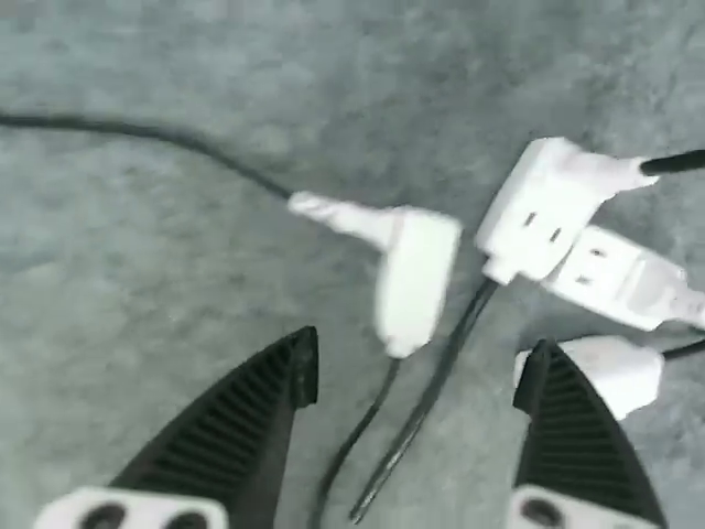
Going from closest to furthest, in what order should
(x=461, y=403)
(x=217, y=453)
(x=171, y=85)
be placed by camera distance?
1. (x=217, y=453)
2. (x=171, y=85)
3. (x=461, y=403)

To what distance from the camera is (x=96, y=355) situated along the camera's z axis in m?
0.211

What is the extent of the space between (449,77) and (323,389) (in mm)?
141

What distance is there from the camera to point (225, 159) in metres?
0.197

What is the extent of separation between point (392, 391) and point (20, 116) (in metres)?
0.186

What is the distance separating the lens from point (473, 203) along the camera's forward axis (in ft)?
0.680

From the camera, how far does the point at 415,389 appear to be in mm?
224

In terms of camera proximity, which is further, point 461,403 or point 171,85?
point 461,403

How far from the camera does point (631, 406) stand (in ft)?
0.633

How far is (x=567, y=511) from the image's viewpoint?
0.237 ft

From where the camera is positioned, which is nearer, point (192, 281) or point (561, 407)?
point (561, 407)

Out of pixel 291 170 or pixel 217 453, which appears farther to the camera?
pixel 291 170

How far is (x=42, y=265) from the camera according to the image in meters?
0.201

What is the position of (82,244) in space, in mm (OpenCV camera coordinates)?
(-106, -6, 201)

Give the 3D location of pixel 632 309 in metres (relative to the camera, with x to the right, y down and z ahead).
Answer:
(0.108, 0.019, 0.190)

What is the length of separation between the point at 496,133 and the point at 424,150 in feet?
0.096

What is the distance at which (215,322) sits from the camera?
0.212 metres

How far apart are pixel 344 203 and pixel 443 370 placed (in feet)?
0.286

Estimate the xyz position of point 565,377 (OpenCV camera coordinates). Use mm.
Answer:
(47, 26, 109)

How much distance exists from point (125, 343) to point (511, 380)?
16.9cm

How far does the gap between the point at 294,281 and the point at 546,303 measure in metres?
0.110

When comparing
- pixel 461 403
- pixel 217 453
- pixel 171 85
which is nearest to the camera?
pixel 217 453

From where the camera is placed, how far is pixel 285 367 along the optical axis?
113mm
